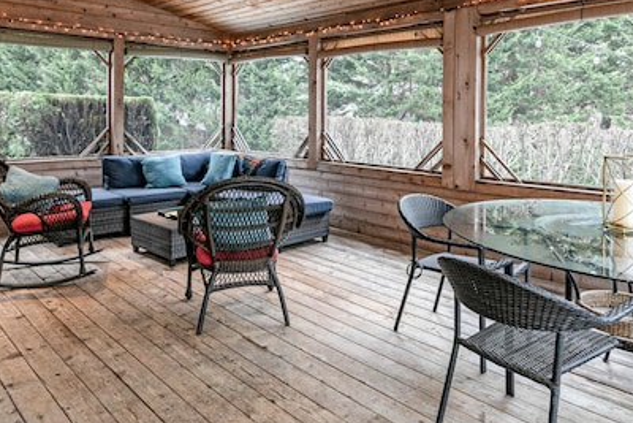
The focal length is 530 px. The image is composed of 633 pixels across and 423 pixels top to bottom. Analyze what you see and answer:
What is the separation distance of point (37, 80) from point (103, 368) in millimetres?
6176

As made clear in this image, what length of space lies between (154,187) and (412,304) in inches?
141

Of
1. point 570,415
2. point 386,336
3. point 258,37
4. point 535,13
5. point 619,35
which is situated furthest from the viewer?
point 258,37

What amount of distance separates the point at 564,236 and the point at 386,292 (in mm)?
1903

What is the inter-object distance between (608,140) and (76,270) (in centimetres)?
474

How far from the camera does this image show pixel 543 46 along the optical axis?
5586mm

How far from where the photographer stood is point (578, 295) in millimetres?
2768

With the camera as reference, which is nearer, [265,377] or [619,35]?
[265,377]

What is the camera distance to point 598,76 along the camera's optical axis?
524cm

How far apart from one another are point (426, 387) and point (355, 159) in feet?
13.2

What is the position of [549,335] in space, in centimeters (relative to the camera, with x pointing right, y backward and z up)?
(94, -223, -49)

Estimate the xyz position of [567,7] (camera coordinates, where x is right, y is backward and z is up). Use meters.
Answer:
(2.01, -4.22, 1.65)

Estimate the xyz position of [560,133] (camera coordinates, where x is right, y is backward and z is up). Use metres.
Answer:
(2.22, -4.89, 0.72)

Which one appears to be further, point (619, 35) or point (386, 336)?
point (619, 35)

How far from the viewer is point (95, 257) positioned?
16.3ft

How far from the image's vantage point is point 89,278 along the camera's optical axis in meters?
4.34

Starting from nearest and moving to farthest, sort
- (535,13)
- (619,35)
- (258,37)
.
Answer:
(535,13) < (619,35) < (258,37)

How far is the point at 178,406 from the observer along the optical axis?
249 cm

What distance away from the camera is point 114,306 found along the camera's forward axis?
3.73 m

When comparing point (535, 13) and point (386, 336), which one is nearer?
point (386, 336)

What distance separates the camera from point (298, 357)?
3.03m

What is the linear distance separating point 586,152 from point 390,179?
6.14 feet

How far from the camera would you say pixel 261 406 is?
252cm
